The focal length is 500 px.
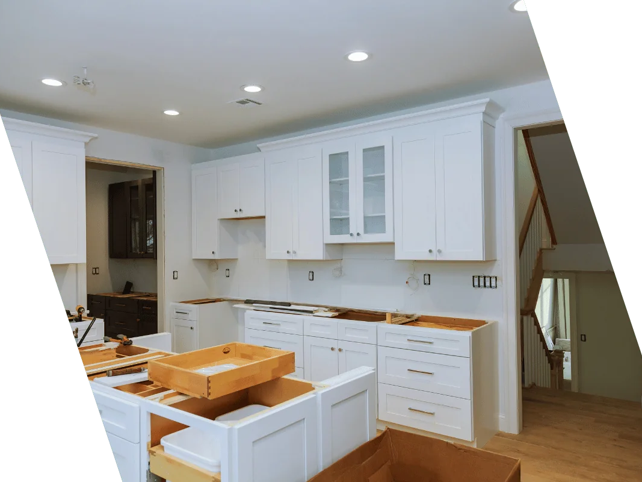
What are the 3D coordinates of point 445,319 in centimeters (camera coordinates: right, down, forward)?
(97, 61, 390)

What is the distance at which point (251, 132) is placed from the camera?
4.94 m

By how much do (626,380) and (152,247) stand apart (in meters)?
5.85

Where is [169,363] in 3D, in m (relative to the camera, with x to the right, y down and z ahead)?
(-0.60, 0.49, 2.00)

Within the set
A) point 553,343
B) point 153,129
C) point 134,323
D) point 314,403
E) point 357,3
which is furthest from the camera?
point 553,343

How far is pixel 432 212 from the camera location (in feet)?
12.1

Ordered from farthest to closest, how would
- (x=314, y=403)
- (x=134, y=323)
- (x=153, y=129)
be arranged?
(x=134, y=323)
(x=153, y=129)
(x=314, y=403)

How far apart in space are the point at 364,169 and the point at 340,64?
3.54 ft

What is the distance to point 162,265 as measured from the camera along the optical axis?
17.3 ft

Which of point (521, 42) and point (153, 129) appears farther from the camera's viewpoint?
point (153, 129)

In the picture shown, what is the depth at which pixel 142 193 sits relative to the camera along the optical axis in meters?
6.09

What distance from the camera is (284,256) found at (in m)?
4.62

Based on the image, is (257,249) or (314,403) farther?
(257,249)

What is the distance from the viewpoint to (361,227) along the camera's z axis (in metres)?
4.07

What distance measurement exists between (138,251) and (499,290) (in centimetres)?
430

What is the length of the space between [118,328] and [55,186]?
7.69 ft

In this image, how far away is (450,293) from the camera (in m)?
3.95

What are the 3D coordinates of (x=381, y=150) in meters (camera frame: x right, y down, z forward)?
(0.48, -0.71, 3.98)

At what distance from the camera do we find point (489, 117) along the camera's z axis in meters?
3.59

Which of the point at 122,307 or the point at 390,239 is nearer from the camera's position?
the point at 390,239

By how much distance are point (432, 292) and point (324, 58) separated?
6.63 ft

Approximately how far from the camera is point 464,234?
354cm

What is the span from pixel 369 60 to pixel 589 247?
13.5 feet
